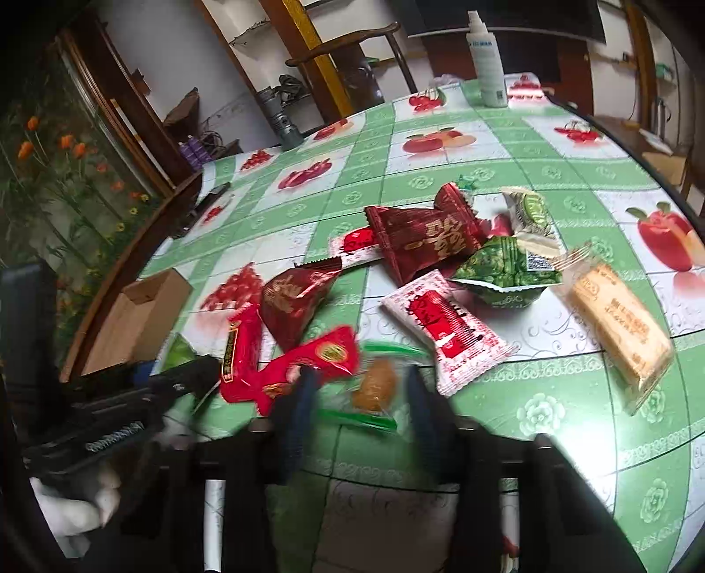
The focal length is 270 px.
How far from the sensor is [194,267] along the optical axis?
12.08 inches

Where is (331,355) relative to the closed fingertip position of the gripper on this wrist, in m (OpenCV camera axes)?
(-0.015, -0.010, 0.006)

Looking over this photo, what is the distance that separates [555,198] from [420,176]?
0.126 metres

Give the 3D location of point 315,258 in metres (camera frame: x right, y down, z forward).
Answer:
(-0.035, -0.035, 0.211)

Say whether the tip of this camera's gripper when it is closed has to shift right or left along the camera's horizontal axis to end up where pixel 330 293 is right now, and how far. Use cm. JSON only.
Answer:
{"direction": "left", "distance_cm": 2.1}

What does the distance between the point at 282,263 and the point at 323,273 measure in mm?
87

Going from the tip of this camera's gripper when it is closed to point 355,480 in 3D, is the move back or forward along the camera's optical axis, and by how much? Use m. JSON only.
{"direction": "back", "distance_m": 0.024}

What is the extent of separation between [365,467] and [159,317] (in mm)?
243

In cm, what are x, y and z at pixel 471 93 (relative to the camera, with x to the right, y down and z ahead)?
(19.5, -36.7, 33.7)

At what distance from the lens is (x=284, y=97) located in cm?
108.6

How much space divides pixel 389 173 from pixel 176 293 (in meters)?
0.261

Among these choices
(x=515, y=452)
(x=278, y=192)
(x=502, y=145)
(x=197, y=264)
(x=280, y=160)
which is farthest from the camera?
(x=280, y=160)

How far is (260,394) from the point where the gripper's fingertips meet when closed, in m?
0.058

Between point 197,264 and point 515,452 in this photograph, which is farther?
point 197,264

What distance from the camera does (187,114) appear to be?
1.040m

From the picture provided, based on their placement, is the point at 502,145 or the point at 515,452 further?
the point at 502,145

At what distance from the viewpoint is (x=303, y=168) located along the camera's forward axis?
36.7 cm

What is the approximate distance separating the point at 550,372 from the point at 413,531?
3.67 inches

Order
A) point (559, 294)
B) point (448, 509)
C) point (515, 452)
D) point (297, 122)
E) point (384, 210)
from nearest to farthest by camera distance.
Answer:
point (515, 452), point (448, 509), point (559, 294), point (384, 210), point (297, 122)

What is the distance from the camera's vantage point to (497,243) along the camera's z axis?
107 mm

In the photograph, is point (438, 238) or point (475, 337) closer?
point (475, 337)

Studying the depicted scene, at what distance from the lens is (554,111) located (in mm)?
251

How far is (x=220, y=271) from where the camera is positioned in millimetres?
266

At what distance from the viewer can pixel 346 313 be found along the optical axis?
0.547ft

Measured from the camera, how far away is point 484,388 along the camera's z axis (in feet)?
0.363

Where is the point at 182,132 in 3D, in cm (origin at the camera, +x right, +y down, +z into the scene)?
(-108.2, -104.8, 114.2)

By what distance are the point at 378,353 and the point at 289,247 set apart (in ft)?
0.478
